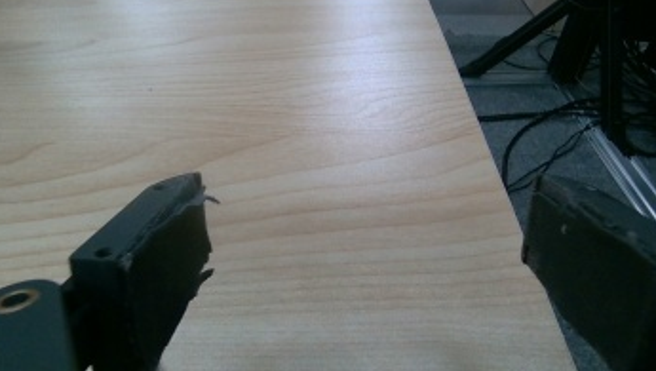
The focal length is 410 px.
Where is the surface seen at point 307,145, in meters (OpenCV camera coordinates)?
(-0.009, -0.018, 0.181)

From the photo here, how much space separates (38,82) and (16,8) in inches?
4.59

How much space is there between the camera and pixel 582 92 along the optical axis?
3.980 ft

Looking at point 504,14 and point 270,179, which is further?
point 504,14

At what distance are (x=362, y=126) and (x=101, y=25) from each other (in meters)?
0.197

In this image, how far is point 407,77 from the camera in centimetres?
21.5

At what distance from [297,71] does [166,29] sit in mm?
102

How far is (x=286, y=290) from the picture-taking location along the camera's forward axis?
134mm

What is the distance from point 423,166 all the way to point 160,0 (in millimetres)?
235

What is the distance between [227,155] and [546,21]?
49.49 inches

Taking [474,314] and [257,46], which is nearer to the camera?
[474,314]

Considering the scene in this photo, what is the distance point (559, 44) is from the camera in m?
1.229

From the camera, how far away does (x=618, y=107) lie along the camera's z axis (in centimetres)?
106.4

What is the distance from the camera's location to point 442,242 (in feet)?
0.474

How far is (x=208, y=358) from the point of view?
120 millimetres

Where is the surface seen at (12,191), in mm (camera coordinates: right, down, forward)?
(-128, 2, 168)

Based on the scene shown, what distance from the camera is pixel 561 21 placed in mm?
1321

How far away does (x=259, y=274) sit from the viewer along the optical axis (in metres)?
0.138

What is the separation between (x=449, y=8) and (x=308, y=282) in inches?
68.63

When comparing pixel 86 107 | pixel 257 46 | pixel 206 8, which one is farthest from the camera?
pixel 206 8

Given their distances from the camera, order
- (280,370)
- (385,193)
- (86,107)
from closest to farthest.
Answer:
(280,370), (385,193), (86,107)

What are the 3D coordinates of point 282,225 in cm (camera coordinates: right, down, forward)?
(-1.7, 1.4, 15.2)
